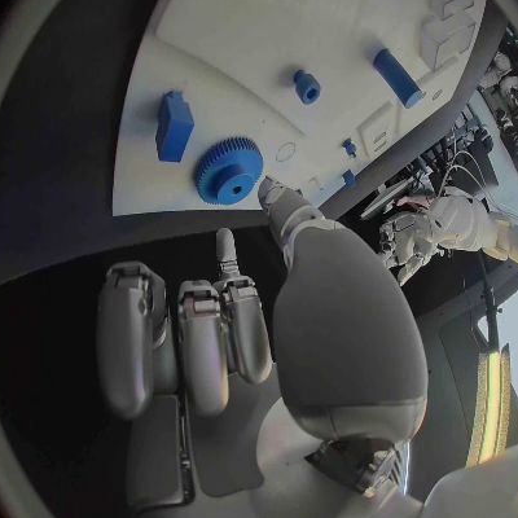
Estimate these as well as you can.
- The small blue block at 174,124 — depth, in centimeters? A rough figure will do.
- 6 cm
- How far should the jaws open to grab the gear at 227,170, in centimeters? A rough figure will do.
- 6 cm
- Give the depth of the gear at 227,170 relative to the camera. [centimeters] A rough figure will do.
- 12 cm
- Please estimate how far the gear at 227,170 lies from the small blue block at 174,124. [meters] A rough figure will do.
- 0.06 m
